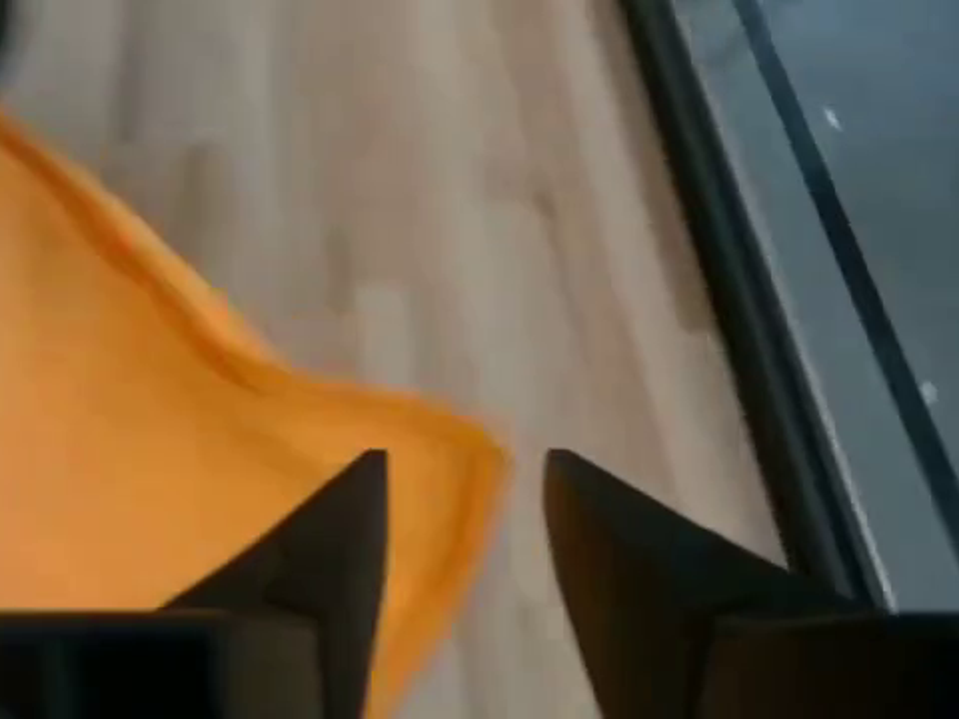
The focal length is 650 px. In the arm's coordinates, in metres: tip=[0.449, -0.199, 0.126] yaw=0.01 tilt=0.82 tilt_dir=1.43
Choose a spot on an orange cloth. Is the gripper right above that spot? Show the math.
Orange cloth: at (52, 432)
Where the gripper would land: (389, 572)
Offset right in the picture ≈ -0.117 m
Offset up in the picture ≈ 0.041 m
Picture right, in the arm's axes = (cos(yaw), sin(yaw)) = (cos(0.01), sin(0.01)) = (1.000, 0.010)
Picture up, in the arm's axes = (-sin(yaw), cos(yaw)) = (-0.010, 1.000)
Move = offset right * picture right + offset up * picture up = -0.117 * (1.000, 0.010) + 0.041 * (-0.010, 1.000) = (-0.117, 0.040) m
New position = tip + move = (0.449, -0.199) + (-0.117, 0.040) = (0.332, -0.159) m
Length of the move = sqrt((-0.117)^2 + 0.040^2) = 0.124 m
Lined up (within 0.02 m)? 0.124 >= 0.02, so no
